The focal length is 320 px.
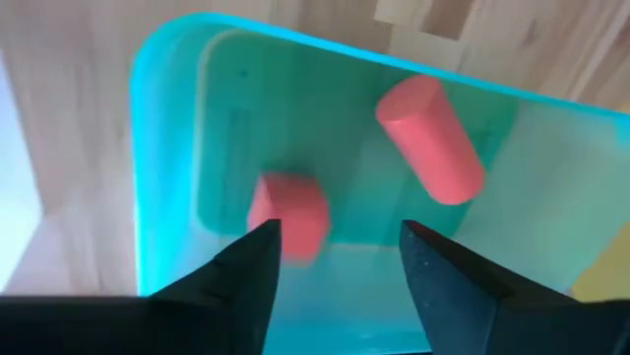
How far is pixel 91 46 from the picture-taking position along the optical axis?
0.123 m

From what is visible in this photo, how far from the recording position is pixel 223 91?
0.461 ft

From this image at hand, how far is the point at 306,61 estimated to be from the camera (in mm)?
141

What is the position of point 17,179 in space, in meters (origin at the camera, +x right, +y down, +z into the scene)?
(-0.132, 0.000, 0.139)

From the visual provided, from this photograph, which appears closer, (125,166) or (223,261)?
(223,261)

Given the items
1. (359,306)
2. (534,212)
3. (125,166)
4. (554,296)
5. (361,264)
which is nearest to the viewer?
(554,296)

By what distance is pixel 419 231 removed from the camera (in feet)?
0.313

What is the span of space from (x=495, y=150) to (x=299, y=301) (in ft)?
0.462

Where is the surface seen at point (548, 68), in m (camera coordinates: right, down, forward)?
(0.123, -0.059, 0.167)

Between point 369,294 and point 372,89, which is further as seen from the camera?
point 369,294

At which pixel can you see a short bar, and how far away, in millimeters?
(431, 140), 141 millimeters

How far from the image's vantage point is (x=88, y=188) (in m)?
0.152

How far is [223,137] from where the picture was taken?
0.151 meters

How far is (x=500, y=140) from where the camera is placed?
0.184m

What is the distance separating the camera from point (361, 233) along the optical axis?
0.651ft

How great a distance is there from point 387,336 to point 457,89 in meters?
0.130

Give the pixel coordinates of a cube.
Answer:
(286,214)

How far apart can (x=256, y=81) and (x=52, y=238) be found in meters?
0.132

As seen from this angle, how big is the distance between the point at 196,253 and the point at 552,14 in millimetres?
213
